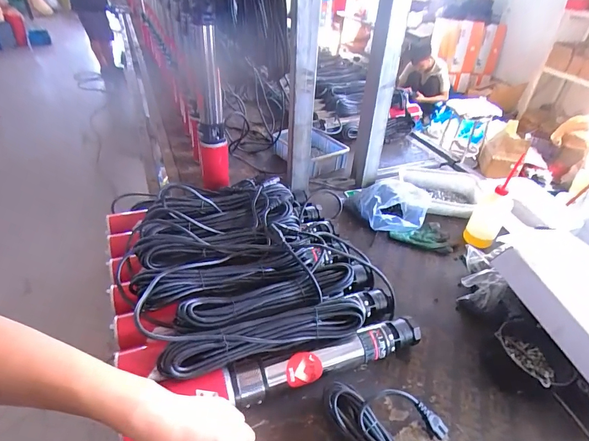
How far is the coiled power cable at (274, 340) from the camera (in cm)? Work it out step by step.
Edges: (157, 365), (363, 311)
Real span ≈ 35.7 cm
Span in pixels = √((363 − 157)² + (365 − 311)²) = 213 px
Focal length ≈ 350 px
Depth = focal length × real span / span in pixels = 350 × 35.7 / 213 = 58.7 cm
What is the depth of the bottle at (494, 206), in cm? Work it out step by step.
Edges: (526, 151), (476, 247)
Real span ≈ 27.2 cm
Span in pixels = √((526 − 476)² + (247 − 151)²) = 108 px
Depth = focal length × real span / span in pixels = 350 × 27.2 / 108 = 88.1 cm
